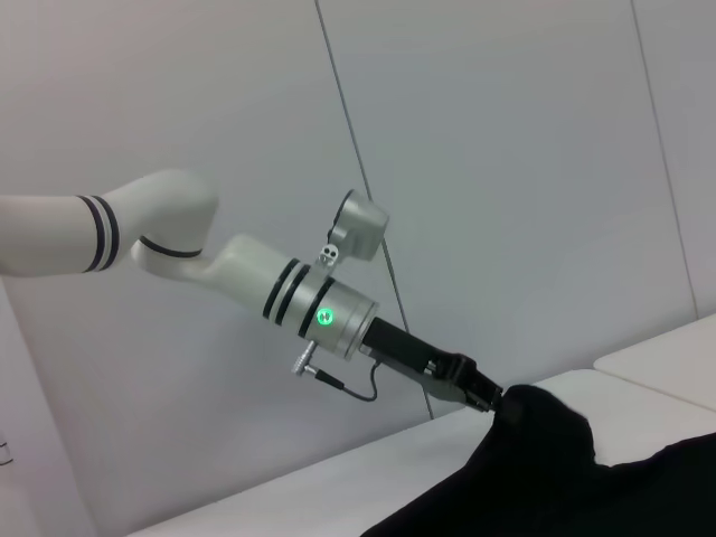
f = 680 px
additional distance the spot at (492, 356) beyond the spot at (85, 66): 6 inches
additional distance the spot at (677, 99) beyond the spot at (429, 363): 11 inches
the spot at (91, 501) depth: 29 inches
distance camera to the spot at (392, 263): 31 inches
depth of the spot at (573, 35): 32 inches
